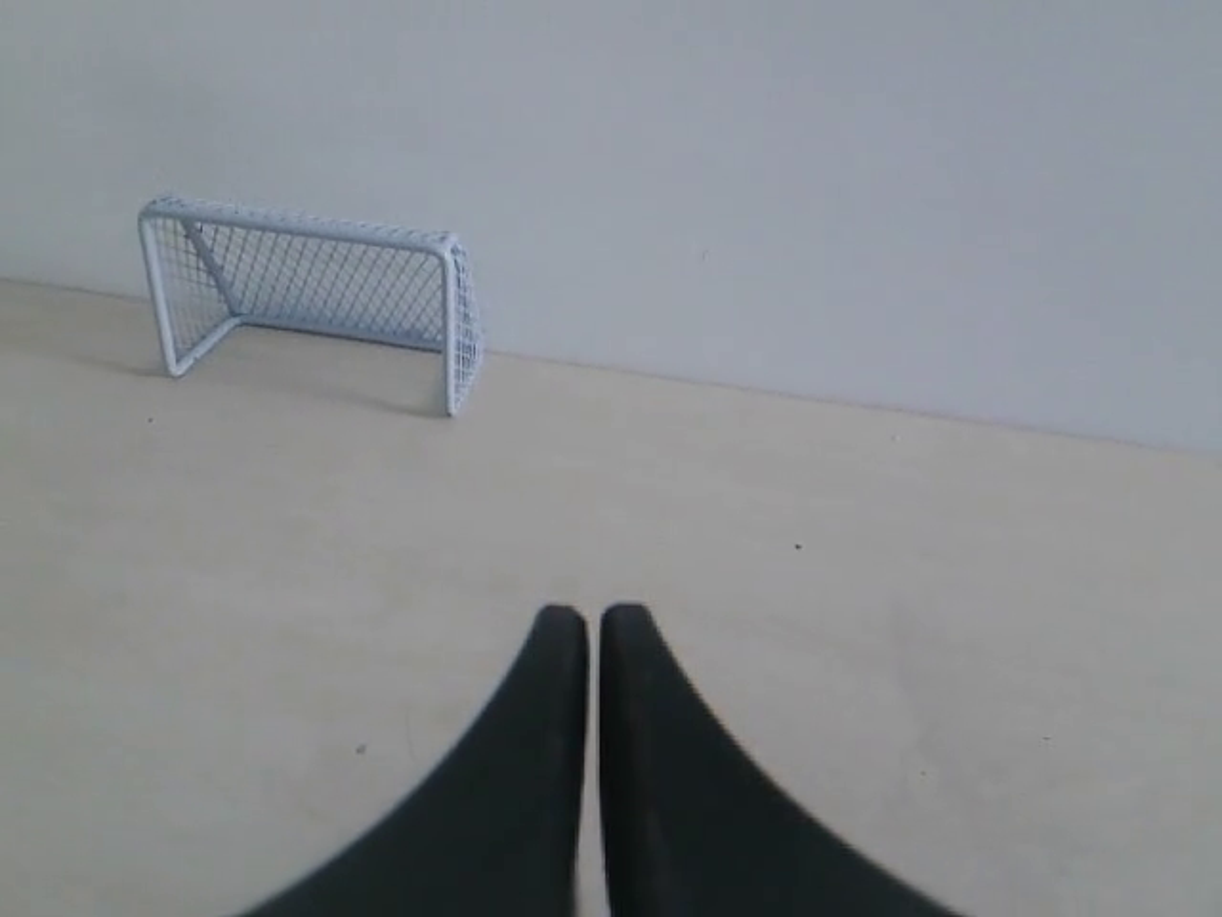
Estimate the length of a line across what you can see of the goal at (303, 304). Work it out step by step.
Actual size ≈ 21.4 cm
Endpoints: (149, 284), (480, 328)
Apparent size = √((480 − 149)² + (328 − 284)²) = 334 px
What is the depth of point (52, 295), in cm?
73.0
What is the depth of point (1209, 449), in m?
0.67
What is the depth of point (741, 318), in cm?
66.4
